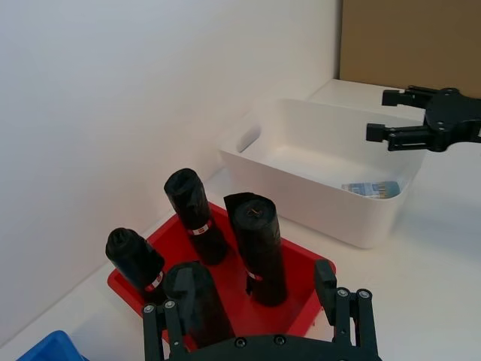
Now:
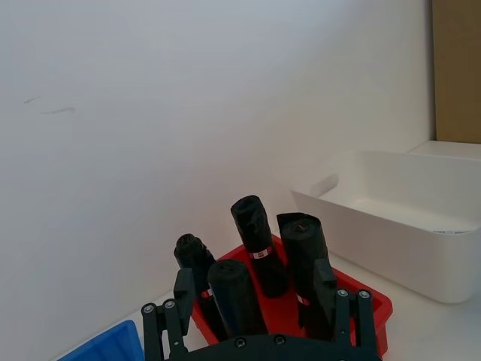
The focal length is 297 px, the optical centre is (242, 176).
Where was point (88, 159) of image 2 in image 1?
out of view
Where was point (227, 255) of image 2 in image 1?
[157, 232]
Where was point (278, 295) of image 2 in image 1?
[218, 262]
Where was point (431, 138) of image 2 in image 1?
[334, 77]
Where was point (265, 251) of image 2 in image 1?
[205, 226]
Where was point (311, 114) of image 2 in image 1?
[231, 58]
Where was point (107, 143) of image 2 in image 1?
out of view
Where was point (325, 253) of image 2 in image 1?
[279, 231]
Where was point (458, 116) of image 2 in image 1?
[359, 57]
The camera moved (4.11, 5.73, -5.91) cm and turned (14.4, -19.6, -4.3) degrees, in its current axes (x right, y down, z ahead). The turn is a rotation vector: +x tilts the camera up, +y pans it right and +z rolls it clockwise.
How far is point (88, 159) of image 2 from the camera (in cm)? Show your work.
In image 1: out of view, so can't triangulate
Depth by eye ≈ 44.1 cm
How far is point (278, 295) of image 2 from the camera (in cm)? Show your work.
In image 1: (218, 262)
Lens distortion: small
With the camera's turn undone = (218, 262) rotated by (-14.4, 19.6, 4.3) degrees = (315, 358)
Disparity in y = 358 − 295 = 63 px
Pixels from centre = 358 − 176 = 182 px
Depth = (focal length × move down − pixels from centre × move ahead) ÷ disparity = (297 × 5.73 − 182 × (-5.91)) ÷ 63 = (1701.81 − (-1075.62)) ÷ 63 = 2777.43 ÷ 63 = 44.1 cm
